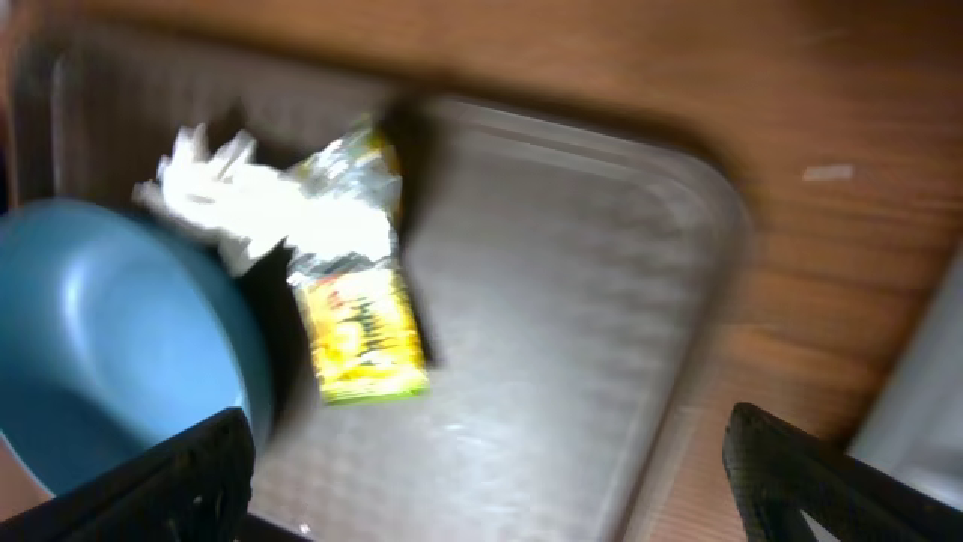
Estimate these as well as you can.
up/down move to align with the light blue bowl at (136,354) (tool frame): down: 11.5 cm
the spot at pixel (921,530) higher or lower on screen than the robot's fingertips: lower
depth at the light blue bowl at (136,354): 32.3 cm
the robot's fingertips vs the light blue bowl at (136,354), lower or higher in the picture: lower
